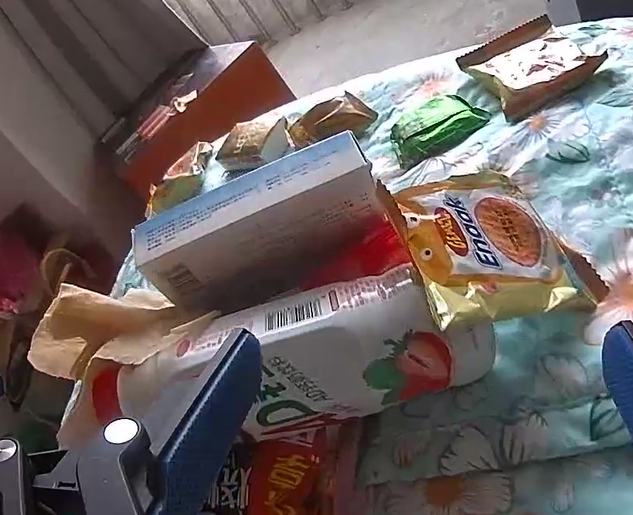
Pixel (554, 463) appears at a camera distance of 0.185 m.
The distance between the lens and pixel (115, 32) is 1.291 m.
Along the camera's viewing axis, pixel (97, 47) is 1.289 m out.
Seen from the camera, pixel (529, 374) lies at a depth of 0.206 m.
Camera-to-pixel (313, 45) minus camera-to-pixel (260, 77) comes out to 0.976 m.
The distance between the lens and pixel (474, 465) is 0.204 m.
